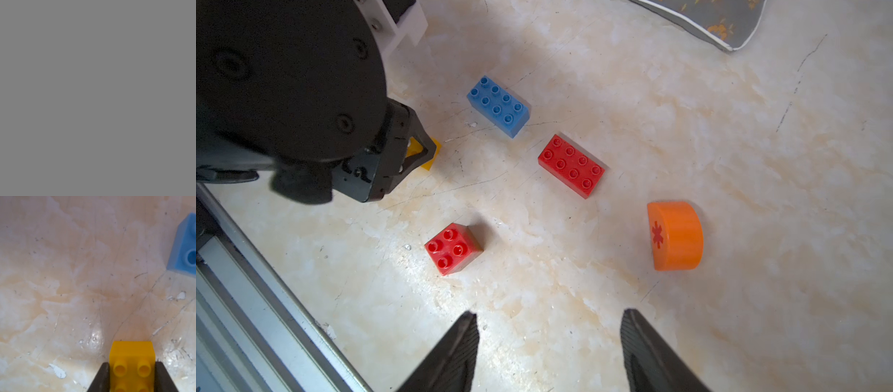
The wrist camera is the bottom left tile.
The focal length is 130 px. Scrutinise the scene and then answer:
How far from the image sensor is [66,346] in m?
0.118

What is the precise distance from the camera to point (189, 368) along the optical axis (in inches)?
3.70

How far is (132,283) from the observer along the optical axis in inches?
3.83

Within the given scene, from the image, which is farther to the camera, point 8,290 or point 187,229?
point 8,290

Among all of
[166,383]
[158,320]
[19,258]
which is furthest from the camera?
[19,258]

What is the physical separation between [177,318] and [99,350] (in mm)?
69

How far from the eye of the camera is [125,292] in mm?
100

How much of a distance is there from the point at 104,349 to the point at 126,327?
26mm

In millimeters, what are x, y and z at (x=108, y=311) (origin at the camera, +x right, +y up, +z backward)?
(9, -13, -105)

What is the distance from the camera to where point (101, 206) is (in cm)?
9.6

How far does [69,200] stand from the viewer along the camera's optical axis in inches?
3.99

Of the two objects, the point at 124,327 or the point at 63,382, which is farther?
the point at 63,382

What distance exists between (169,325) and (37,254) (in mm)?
115

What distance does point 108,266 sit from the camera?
100mm

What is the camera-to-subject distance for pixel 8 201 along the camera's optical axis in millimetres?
113

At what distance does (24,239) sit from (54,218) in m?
0.027

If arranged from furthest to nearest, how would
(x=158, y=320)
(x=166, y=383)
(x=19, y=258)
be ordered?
(x=19, y=258), (x=158, y=320), (x=166, y=383)

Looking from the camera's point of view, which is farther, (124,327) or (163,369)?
(124,327)

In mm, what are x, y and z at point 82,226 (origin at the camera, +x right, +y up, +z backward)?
(-10, 46, -102)

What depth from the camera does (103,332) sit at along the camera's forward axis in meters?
0.108

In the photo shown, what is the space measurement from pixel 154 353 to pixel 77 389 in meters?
0.078

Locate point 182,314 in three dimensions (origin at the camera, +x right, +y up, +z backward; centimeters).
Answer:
(6.7, -1.5, -9.0)

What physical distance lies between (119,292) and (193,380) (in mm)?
95
